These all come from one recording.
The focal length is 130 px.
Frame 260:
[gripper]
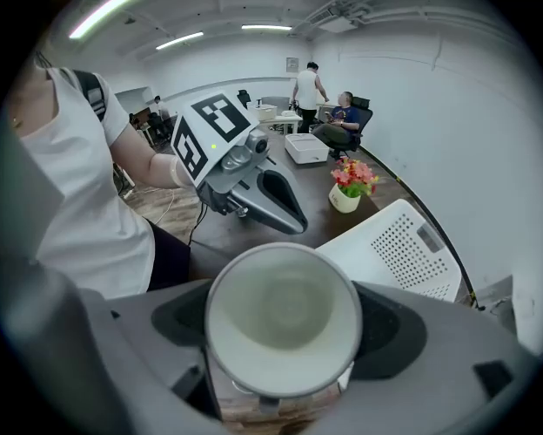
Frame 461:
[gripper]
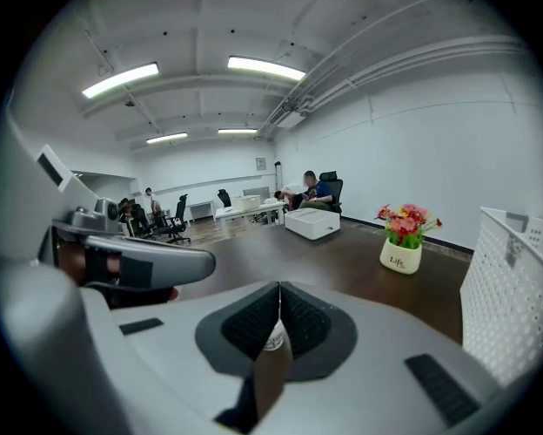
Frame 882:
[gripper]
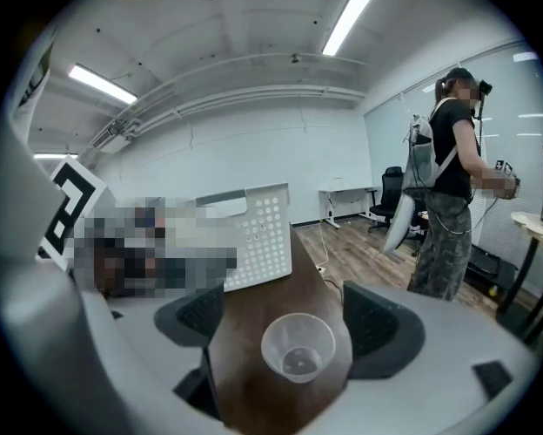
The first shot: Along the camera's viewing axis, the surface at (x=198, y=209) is 564 mm out.
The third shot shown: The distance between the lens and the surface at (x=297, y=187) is 2635 mm.
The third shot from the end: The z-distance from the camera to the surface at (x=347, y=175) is 378 mm.
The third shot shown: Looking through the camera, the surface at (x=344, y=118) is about 2254 mm away.
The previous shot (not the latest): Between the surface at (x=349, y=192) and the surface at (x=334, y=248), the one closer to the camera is the surface at (x=334, y=248).
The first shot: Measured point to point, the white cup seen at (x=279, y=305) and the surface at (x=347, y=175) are 427 mm apart.
